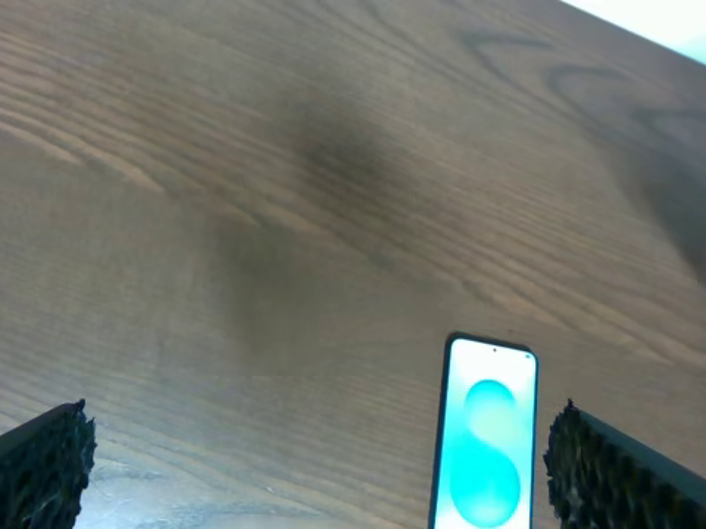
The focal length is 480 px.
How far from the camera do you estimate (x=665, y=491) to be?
0.067 m

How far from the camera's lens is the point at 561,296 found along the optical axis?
41.3 cm

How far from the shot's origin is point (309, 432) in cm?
32.5

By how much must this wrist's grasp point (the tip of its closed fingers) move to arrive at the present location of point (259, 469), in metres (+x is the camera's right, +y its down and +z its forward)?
(-0.055, 0.101, 0.215)

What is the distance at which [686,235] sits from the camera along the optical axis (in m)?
0.473

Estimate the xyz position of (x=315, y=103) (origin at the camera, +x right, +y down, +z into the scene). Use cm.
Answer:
(-3.1, -13.3, 39.4)

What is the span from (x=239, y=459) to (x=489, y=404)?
7.25 inches

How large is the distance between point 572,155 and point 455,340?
22.4cm

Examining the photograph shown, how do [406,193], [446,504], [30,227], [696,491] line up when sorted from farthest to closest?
[406,193], [446,504], [30,227], [696,491]

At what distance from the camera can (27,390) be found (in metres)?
0.283

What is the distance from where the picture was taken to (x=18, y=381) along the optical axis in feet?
0.927

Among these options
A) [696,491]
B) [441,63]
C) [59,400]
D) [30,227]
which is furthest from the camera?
[441,63]

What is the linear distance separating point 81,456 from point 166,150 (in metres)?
0.299

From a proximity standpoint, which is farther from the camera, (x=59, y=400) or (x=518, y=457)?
(x=518, y=457)

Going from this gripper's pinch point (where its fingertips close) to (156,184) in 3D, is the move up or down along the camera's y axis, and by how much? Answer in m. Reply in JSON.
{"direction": "up", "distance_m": 0.092}

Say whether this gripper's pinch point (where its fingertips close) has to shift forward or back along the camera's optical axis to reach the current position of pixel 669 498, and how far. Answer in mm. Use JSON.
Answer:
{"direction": "back", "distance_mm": 29}

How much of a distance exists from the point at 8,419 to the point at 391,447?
0.812 ft

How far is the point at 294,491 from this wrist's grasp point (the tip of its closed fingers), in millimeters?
249

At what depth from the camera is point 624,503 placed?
2.98 inches

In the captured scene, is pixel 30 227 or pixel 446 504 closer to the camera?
pixel 30 227

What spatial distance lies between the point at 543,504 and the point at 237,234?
30.1 centimetres

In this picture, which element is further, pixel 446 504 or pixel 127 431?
pixel 446 504

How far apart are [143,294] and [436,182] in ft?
0.811

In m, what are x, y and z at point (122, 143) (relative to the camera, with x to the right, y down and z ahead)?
(-0.169, -0.089, 0.339)

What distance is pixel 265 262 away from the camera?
1.139ft

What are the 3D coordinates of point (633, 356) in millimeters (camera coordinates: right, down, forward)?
(237, 78, 418)

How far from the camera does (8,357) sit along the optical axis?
0.931ft
